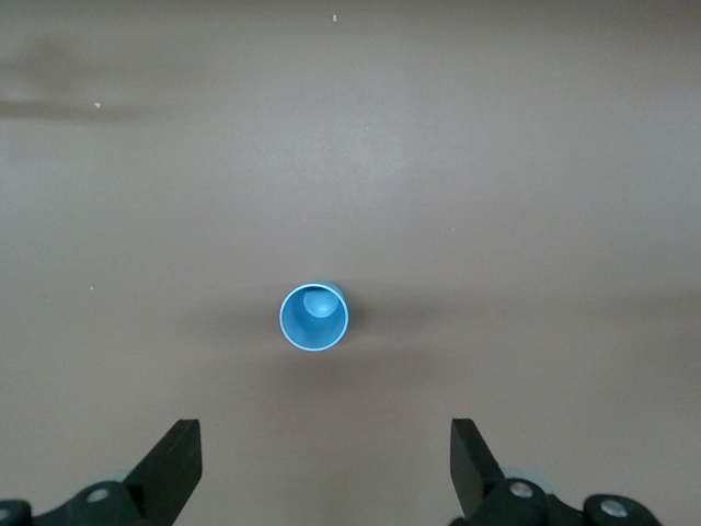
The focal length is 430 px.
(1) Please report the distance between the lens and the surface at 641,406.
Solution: 61.2 cm
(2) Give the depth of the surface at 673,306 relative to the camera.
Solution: 58.9 cm
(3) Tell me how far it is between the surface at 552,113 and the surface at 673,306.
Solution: 31.9 cm
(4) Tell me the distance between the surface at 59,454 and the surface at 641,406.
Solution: 85.9 cm
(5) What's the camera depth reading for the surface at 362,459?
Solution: 62.6 cm
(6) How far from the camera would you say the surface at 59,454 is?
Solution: 62.6 cm
